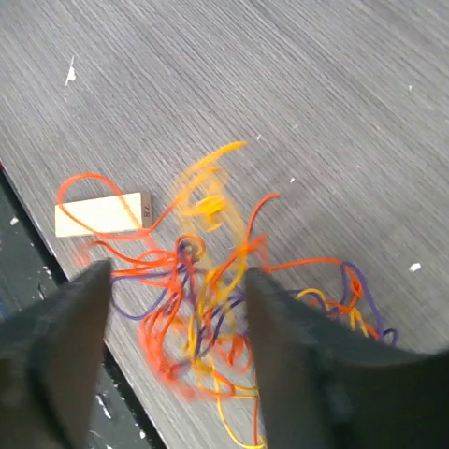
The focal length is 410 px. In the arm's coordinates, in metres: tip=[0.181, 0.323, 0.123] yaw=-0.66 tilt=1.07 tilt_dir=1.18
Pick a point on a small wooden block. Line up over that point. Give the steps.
Small wooden block: pixel (101, 212)
Where the gripper would land: (257, 273)
Offset right in the image: about -0.106 m
Offset up in the image: about 0.042 m
Image right, in the arm's axes = (cos(yaw), sin(yaw)) = (cos(-0.66), sin(-0.66)) = (0.790, -0.613)
Image up, in the arm's axes = (-sin(yaw), cos(yaw)) = (0.613, 0.790)
Move = offset right * image right + offset up * image up = -0.106 * (0.790, -0.613) + 0.042 * (0.613, 0.790) = (-0.058, 0.098) m
Goal = tip + move = (0.181, 0.323) + (-0.058, 0.098) = (0.123, 0.421) m
Length of the move = sqrt((-0.058)^2 + 0.098^2) = 0.114 m
Already lined up (within 0.02 m)? 0.114 >= 0.02, so no
